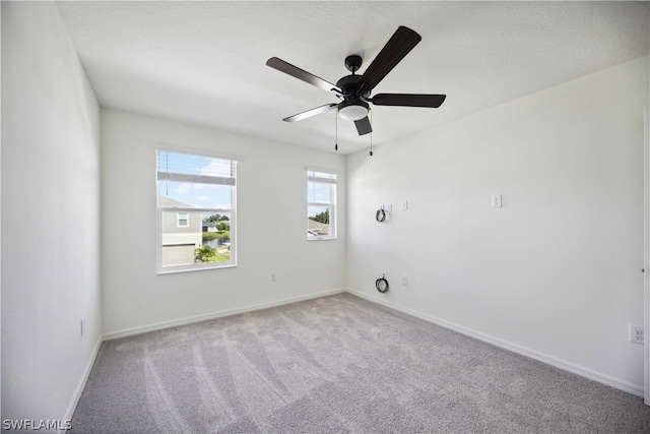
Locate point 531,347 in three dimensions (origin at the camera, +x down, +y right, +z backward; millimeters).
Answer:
(1224, 1945, -2482)

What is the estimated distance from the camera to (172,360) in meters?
2.40

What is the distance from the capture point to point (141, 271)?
2990mm

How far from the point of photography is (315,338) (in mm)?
2840

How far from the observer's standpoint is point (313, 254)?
4.37 m

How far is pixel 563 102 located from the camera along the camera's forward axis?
90.8 inches

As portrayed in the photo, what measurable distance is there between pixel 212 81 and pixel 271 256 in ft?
7.95

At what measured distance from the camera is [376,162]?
164 inches

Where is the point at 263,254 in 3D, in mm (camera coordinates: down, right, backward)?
(551, -901, -3867)

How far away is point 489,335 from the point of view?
110 inches

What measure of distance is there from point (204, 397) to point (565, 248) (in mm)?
3167

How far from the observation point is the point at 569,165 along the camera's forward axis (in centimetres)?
228

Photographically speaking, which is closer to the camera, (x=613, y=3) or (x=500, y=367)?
(x=613, y=3)

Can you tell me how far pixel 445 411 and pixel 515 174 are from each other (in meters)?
2.21

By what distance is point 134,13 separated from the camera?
1552mm

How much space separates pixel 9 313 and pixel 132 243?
6.94ft

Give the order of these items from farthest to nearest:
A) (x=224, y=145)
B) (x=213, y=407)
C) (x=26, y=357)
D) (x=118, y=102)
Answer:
(x=224, y=145) → (x=118, y=102) → (x=213, y=407) → (x=26, y=357)

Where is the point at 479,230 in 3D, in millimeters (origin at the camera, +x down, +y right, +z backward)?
(145, 1705, -2902)

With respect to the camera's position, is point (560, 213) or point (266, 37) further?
point (560, 213)

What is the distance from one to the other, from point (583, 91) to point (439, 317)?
2.64 m

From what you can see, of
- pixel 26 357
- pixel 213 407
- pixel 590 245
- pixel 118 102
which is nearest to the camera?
pixel 26 357

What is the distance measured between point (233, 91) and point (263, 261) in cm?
230

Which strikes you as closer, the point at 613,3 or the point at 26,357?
the point at 26,357
